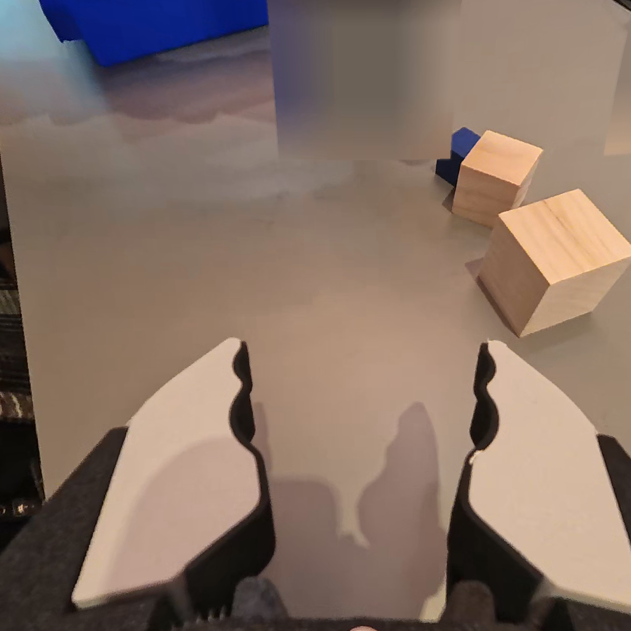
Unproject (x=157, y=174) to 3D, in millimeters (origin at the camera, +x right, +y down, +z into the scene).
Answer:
(-117, -103, 351)

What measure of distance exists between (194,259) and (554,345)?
236mm

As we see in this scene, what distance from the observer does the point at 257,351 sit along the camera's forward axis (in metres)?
0.249

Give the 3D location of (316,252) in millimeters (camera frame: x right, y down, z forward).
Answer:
(2, -39, 288)

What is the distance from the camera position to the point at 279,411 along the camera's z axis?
225 millimetres

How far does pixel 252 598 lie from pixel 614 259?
8.65 inches

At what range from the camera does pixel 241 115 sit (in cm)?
38.3

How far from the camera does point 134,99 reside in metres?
0.412

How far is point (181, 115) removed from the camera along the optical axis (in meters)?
0.392

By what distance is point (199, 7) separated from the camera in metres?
0.432

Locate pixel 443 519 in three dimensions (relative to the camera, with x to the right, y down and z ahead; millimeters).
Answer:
(62, 99, 180)

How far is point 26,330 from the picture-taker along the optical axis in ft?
0.918

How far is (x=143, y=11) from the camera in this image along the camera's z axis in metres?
0.420

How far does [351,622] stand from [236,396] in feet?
0.194

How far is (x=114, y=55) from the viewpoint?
43.8cm
